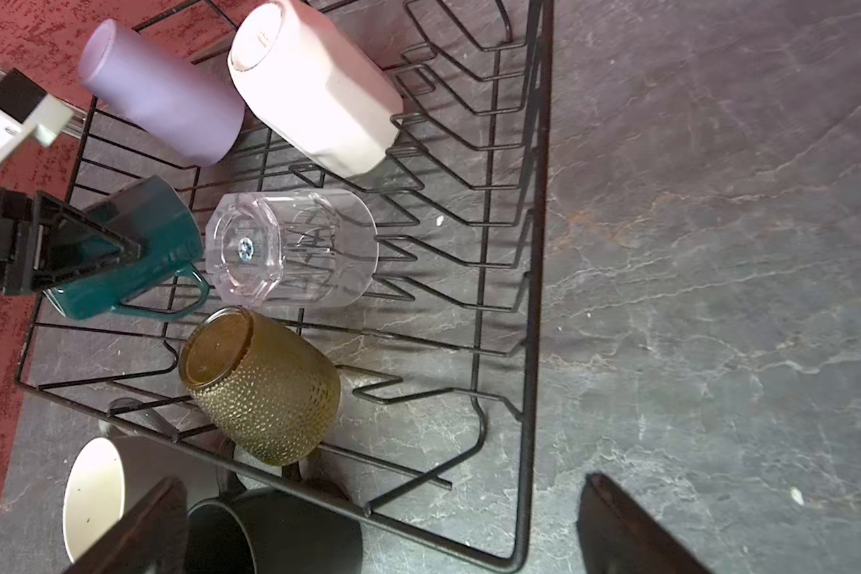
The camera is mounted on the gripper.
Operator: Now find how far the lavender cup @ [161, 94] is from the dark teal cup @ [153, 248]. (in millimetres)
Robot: 136 mm
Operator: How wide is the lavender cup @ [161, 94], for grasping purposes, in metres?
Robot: 0.070 m
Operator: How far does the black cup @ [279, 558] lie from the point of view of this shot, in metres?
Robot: 0.250 m
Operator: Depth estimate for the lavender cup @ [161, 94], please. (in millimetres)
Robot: 402 mm
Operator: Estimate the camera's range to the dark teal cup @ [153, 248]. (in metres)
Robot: 0.365 m
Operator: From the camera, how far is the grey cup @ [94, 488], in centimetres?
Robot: 35.1 cm
